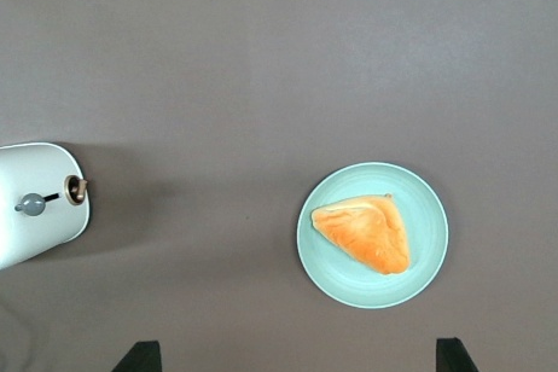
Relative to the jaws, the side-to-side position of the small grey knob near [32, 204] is 306 mm to the left.
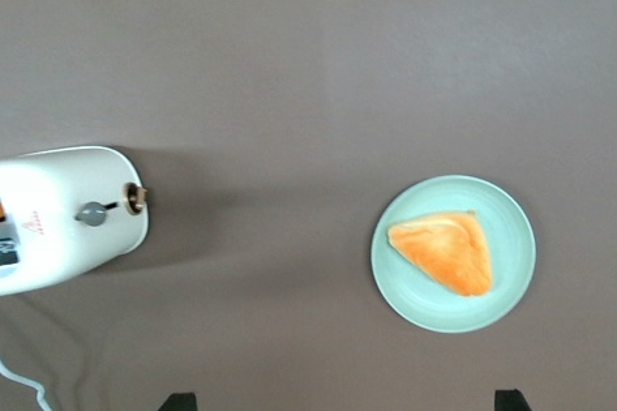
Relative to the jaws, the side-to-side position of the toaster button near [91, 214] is 271 mm to the left.
